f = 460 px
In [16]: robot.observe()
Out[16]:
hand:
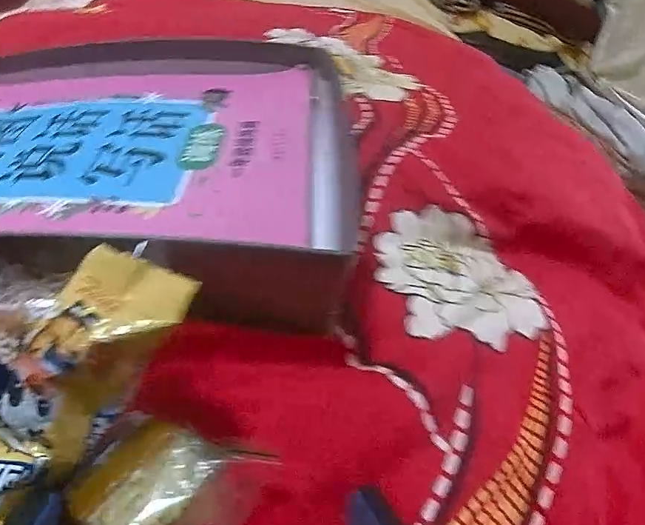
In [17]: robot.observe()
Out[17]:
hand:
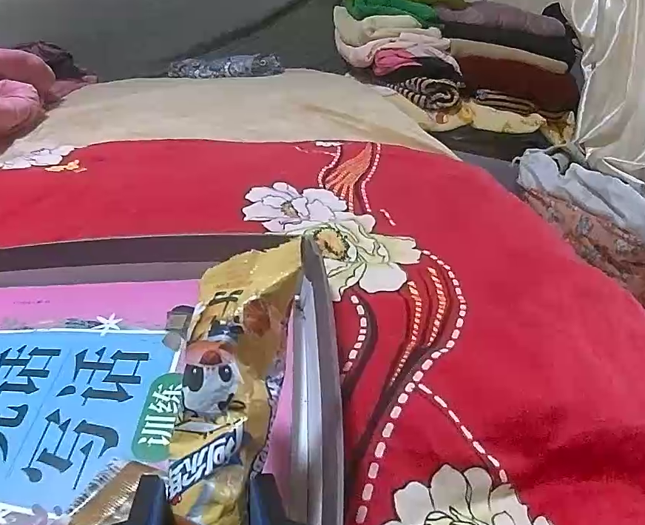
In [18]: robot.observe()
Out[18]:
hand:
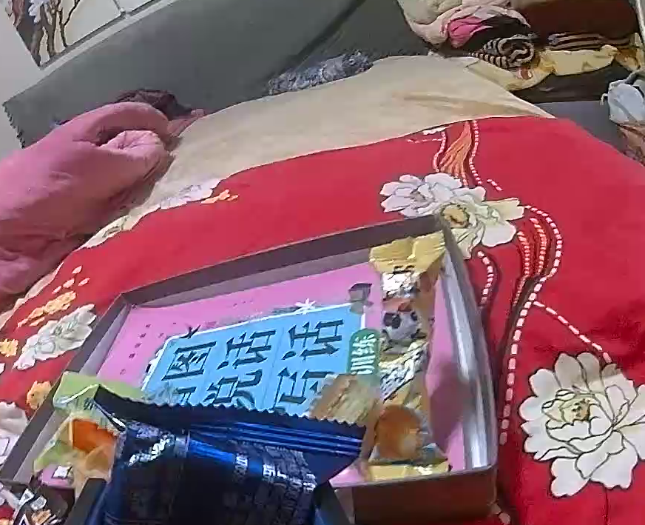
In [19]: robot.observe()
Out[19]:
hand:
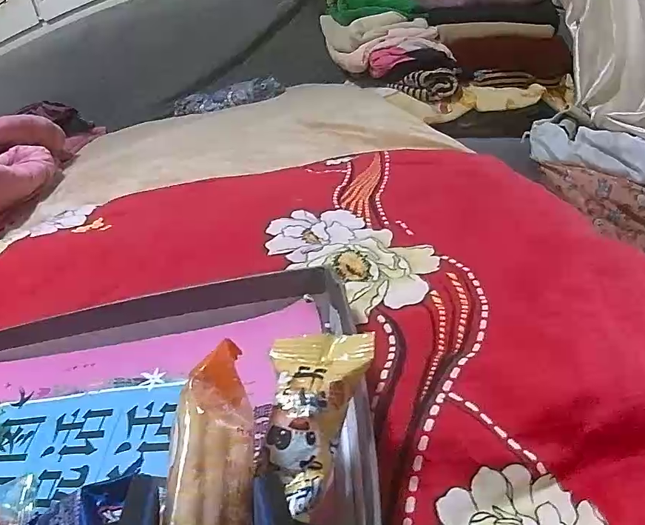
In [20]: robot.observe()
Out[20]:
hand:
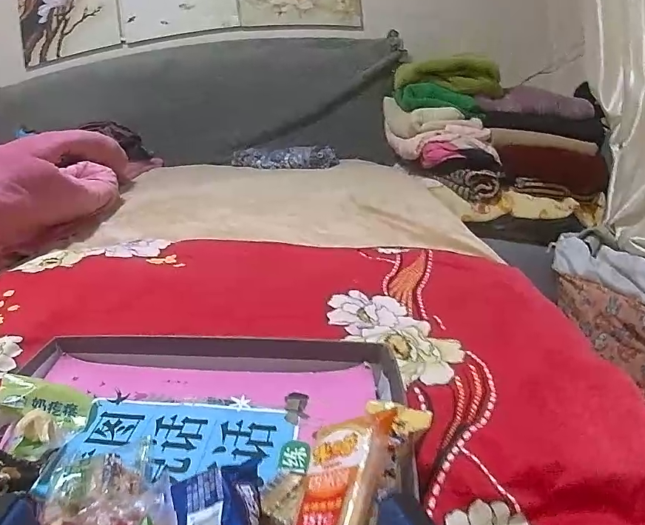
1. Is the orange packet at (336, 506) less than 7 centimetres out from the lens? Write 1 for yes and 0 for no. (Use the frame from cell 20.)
0
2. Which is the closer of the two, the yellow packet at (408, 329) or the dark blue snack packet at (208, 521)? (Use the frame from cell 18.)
the dark blue snack packet
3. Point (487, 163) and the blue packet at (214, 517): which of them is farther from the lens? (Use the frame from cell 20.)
point (487, 163)
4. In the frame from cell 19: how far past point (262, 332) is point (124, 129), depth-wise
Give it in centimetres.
158.1 centimetres
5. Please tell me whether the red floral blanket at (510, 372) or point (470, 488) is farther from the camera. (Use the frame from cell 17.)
the red floral blanket at (510, 372)
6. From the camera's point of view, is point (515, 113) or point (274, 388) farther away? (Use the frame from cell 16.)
point (515, 113)
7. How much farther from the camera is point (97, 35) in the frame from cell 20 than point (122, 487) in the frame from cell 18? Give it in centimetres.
195.5 centimetres
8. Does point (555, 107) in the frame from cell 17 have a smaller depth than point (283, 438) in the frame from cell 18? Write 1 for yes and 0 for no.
0
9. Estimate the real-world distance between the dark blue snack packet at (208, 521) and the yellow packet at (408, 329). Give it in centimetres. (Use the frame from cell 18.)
13.3 centimetres
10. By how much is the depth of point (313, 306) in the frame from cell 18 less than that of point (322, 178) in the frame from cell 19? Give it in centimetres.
20.8 centimetres
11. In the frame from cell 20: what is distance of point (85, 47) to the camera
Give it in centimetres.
204.8 centimetres
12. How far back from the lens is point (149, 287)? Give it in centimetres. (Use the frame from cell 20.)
54.8 centimetres
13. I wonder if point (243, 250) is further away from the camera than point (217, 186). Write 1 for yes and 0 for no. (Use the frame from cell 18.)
0
